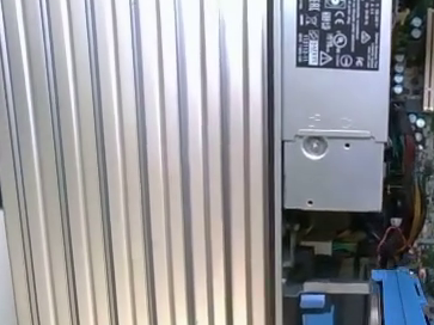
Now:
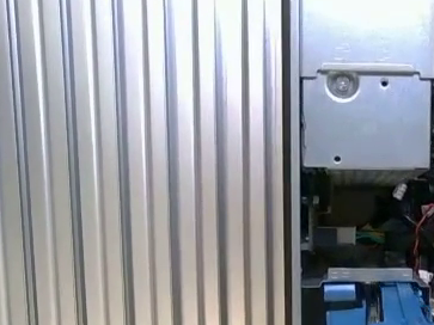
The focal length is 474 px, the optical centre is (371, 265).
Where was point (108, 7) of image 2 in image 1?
[128, 36]
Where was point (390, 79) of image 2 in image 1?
[351, 142]
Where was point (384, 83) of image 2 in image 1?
[347, 145]
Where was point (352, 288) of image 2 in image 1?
[322, 298]
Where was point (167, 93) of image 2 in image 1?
[180, 111]
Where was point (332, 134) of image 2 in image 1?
[307, 183]
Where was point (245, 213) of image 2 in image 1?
[246, 214]
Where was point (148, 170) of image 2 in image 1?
[165, 177]
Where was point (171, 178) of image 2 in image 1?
[184, 184]
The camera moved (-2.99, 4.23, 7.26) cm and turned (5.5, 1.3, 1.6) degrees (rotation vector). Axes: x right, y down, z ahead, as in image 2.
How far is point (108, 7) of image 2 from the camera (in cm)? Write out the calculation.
Match in image 1: (128, 36)
Lens distortion: too large to triangulate
Depth ≈ 37.3 cm
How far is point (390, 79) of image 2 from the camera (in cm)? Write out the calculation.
Match in image 1: (351, 142)
Lens distortion: small
Corrected for the turn = (351, 142) rotated by (-5.5, -1.3, -1.6) degrees = (338, 190)
Disparity in y = 190 − 79 = 111 px
Pixels from centre = 190 − 265 = -75 px
Depth = (focal length × move down − pixels from centre × move ahead) / disparity = (474 × 4.23 − (-75) × 7.26) / 111 = (2005.02 − (-544.5)) / 111 = 2549.52 / 111 = 23.0 cm
